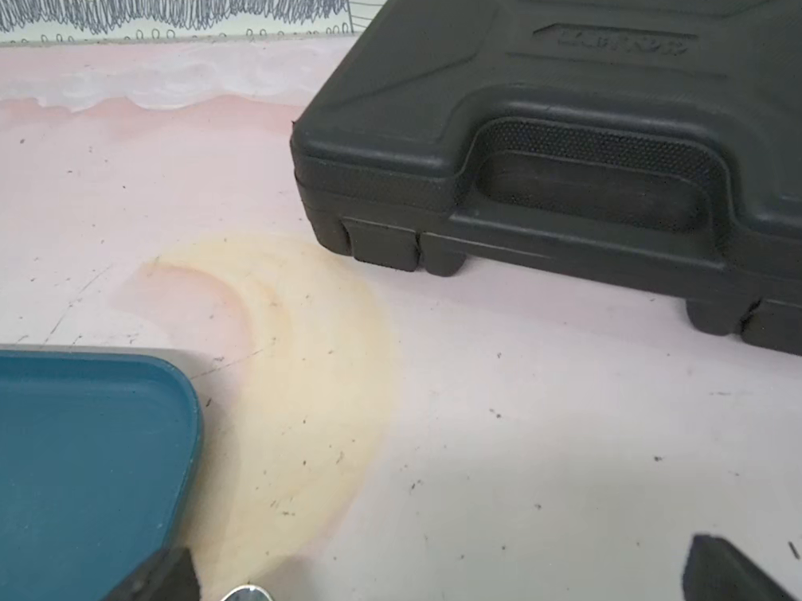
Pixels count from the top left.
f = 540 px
### OK, so which way does the black plastic case at column 656, row 127 need to be slid to line up with the gripper, left or right in this view?
Left

### Down or up — which way should the gripper shift in the frame to approach the black plastic case at column 656, row 127?
Up

